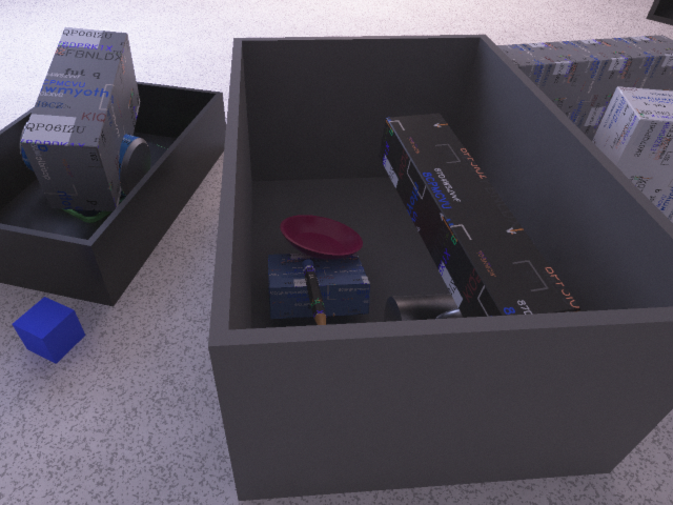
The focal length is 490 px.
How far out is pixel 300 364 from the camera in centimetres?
22.9

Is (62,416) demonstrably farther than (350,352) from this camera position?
Yes

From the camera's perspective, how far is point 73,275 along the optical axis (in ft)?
1.39

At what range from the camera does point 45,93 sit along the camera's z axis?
449 millimetres

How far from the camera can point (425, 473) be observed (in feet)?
1.08

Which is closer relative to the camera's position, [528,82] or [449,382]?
[449,382]

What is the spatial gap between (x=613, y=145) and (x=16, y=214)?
60.5 cm

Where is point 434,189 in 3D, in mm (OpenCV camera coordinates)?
(67, -43, 345)

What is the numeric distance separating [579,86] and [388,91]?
0.20 m

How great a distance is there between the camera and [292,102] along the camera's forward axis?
21.06 inches

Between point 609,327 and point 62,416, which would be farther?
point 62,416

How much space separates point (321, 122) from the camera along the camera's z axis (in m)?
0.56

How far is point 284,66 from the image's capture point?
507 millimetres

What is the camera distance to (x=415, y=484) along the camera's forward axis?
339 mm

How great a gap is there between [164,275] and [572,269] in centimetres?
35.8

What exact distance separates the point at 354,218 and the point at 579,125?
0.27 m

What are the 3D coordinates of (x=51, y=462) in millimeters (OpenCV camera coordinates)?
(-201, 148, 336)
